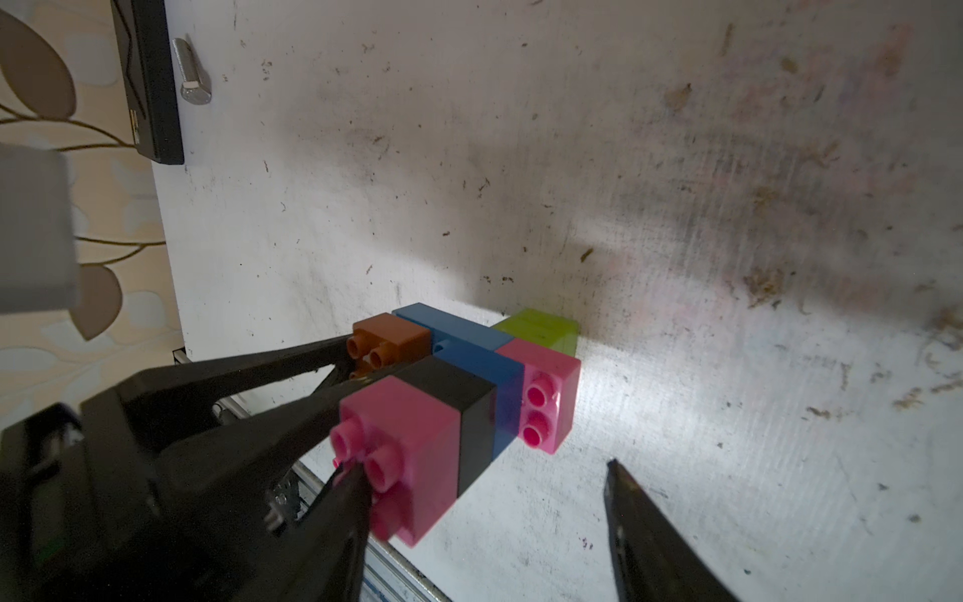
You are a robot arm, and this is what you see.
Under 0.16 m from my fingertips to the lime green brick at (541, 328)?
Yes.
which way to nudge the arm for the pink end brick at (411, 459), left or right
Left.
